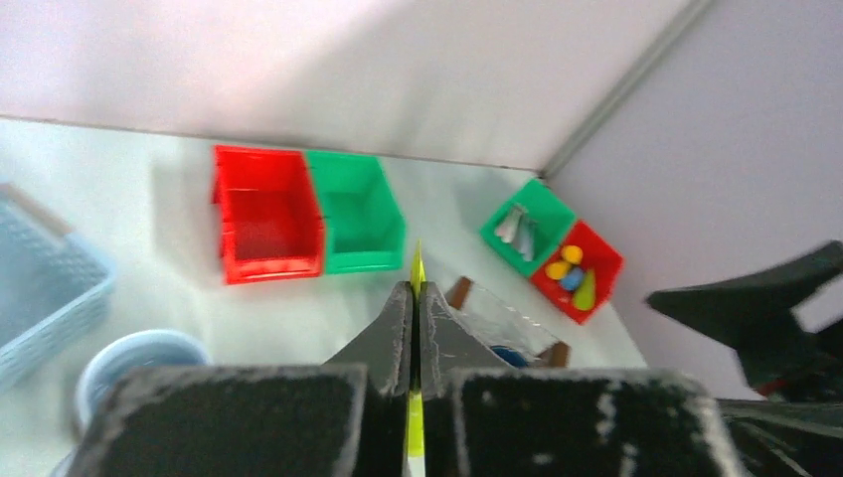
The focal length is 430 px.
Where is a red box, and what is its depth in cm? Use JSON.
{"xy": [601, 258], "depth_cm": 82.0}
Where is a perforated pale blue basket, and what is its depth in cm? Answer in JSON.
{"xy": [57, 273], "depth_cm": 44.9}
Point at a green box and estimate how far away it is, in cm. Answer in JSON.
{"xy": [361, 213], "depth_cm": 70.1}
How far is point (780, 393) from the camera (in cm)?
27.8
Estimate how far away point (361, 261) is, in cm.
59.6
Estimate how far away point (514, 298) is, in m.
0.747
